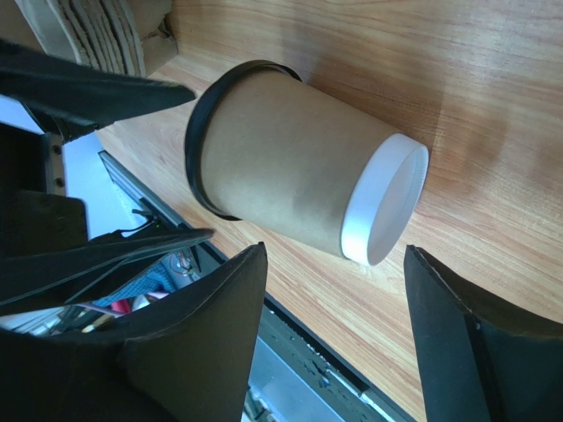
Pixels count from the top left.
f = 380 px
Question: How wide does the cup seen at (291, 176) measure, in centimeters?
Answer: 6.8 centimeters

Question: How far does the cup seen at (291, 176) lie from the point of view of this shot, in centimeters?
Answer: 15.9 centimeters

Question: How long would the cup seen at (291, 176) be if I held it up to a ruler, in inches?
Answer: 4.4 inches

